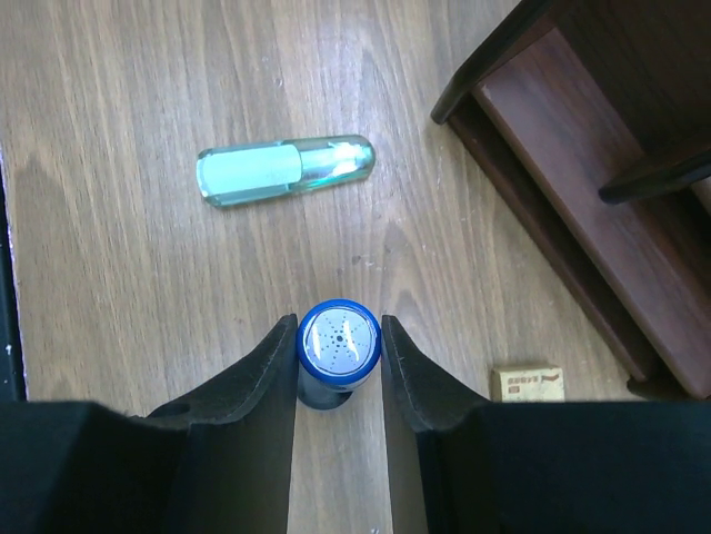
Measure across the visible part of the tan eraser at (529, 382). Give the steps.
Physical span: about 3.5 cm
Opposite edges: (491, 383), (563, 382)
Span in pixels = sqrt((563 - 491)^2 + (383 - 382)^2) = 72 px
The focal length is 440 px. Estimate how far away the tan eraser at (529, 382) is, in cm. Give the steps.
Distance from the camera = focal length * physical span / span in pixels = 440 * 3.5 / 72 = 21.4 cm
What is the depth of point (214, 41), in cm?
21.9
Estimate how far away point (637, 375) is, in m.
0.223
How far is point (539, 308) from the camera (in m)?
0.229
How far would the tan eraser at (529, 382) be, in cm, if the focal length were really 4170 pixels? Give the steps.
Distance from the camera = focal length * physical span / span in pixels = 4170 * 3.5 / 72 = 202.7 cm
